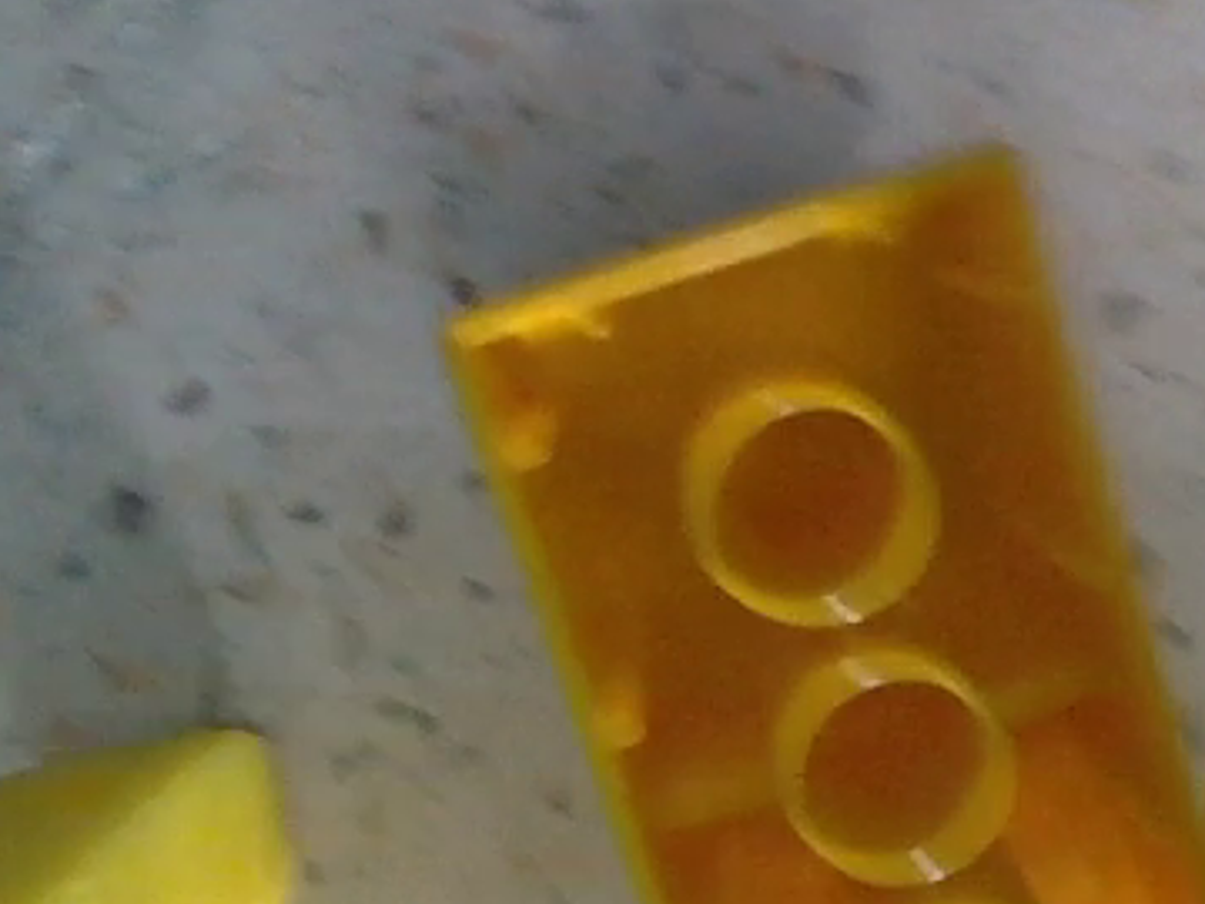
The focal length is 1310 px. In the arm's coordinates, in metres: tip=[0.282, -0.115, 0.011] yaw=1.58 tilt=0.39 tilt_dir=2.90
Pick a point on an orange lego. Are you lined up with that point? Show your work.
Orange lego: at (848, 654)
Going straight down, the gripper lands at: (730, 795)
Error right in the picture ≈ 0.005 m
Error up in the picture ≈ 0.017 m
Picture right, in the arm's axes = (cos(yaw), sin(yaw)) = (cos(1.58), sin(1.58)) = (-0.009, 1.000)
Picture up, in the arm's axes = (-sin(yaw), cos(yaw)) = (-1.000, -0.009)
Move = error right × picture right + error up × picture up = 0.005 × (-0.009, 1.000) + 0.017 × (-1.000, -0.009) = (-0.017, 0.005) m
Target = tip + move = (0.282, -0.115) + (-0.017, 0.005) = (0.265, -0.110) m
Distance to move = √((-0.017)² + 0.005²) = 0.018 m
Lined up (within 0.02 m)? 0.018 < 0.02, so yes
